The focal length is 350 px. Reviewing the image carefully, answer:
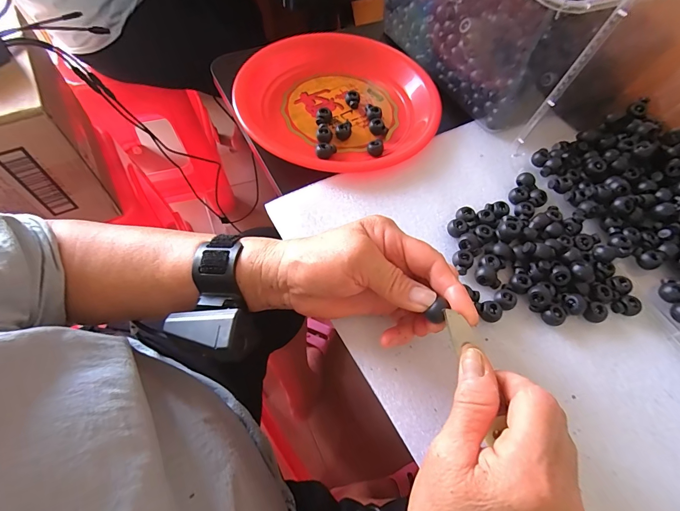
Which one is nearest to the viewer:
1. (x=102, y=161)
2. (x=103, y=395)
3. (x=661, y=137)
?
(x=103, y=395)

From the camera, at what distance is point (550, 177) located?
36.9 cm

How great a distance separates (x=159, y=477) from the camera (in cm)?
20.8

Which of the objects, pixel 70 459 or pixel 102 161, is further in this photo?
pixel 102 161

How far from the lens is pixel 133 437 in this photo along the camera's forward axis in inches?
8.29

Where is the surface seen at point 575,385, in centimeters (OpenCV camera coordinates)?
(18.3, 10.1, 27.6)

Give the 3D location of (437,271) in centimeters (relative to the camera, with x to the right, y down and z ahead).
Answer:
(6.6, 1.1, 24.1)

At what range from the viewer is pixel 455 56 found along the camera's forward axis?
1.339ft

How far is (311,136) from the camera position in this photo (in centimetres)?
39.7

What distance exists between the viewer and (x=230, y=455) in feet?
0.927

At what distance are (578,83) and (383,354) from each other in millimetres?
412

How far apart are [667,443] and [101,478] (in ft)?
1.225

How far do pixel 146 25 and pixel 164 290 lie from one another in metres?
0.755

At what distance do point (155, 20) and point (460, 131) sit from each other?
0.732m

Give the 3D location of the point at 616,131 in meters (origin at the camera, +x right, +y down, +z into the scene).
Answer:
(0.297, -0.133, 0.380)

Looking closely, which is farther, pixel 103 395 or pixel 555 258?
pixel 555 258

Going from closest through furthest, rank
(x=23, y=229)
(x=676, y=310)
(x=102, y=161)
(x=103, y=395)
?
(x=103, y=395) → (x=23, y=229) → (x=676, y=310) → (x=102, y=161)

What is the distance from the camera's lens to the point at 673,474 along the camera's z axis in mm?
249

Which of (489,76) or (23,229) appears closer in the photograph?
(23,229)

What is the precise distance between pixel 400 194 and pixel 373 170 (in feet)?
0.123

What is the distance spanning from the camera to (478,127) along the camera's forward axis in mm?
413

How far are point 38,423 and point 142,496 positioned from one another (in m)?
0.066

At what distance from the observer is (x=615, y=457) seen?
0.253m
